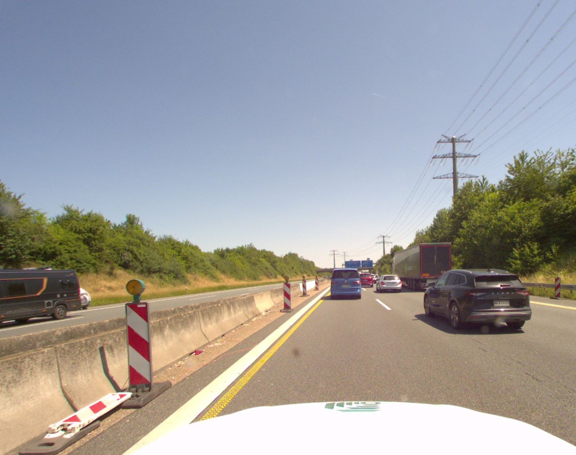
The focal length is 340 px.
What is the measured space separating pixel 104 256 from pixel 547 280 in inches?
1848

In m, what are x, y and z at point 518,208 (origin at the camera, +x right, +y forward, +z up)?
(22.01, 29.94, 1.93)

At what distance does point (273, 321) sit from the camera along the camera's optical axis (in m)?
11.3

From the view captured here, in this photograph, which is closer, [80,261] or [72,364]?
[72,364]

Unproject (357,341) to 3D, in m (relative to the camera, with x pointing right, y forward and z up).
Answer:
(1.57, 7.32, -2.50)

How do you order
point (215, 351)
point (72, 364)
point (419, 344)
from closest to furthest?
1. point (72, 364)
2. point (419, 344)
3. point (215, 351)

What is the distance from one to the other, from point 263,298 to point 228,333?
6354 mm

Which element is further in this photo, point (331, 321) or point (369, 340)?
point (331, 321)

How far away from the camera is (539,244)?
26.5 m

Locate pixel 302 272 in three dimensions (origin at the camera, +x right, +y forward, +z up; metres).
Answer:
(1.21, 24.69, -3.19)

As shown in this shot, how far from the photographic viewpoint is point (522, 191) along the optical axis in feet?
115

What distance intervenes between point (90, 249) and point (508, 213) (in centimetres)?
4484

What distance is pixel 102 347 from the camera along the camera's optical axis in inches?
189

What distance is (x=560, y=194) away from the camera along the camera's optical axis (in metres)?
29.4

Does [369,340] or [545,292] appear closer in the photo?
[369,340]

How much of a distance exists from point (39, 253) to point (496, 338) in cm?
4128

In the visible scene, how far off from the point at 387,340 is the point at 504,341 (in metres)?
2.50

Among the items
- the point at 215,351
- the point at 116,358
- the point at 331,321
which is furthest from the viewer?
the point at 331,321

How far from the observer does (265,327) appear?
1003 cm

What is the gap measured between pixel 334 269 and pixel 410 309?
23.7 feet

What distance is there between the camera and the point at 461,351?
229 inches

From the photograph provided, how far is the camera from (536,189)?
3285 cm

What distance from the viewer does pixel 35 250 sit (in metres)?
36.7
